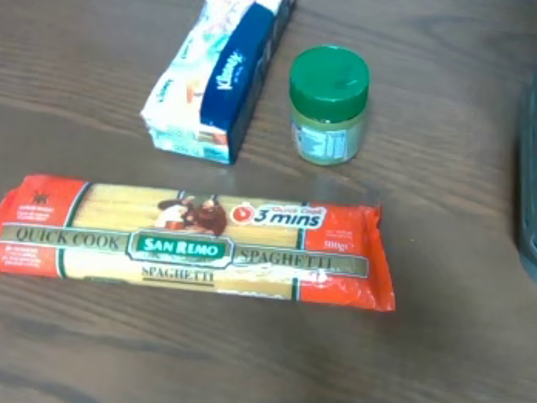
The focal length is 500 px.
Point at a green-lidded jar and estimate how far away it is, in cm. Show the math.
Pixel: (329, 71)
Opposite edges: (329, 45), (329, 164)
Apparent size = 164 - 45 = 119 px
Physical size: about 9.9 cm
Distance from the camera = focal length * physical size / apparent size = 500 * 9.9 / 119 = 41.6 cm
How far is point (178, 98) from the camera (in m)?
0.42
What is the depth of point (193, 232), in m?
0.39
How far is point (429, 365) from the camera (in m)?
0.38
